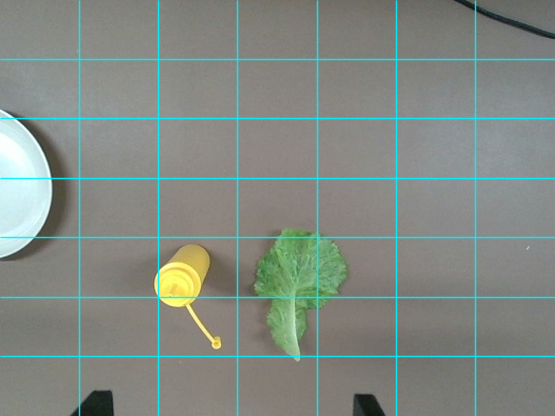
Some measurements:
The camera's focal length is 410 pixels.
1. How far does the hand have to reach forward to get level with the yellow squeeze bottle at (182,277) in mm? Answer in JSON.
{"answer_mm": 251}
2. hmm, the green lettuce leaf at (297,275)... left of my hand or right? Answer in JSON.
{"answer": "right"}
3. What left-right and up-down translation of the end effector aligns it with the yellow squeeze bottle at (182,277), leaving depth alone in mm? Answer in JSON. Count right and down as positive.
{"right_mm": -69, "down_mm": -8}
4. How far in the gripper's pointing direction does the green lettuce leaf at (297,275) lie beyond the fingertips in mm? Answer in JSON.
{"answer_mm": 380}
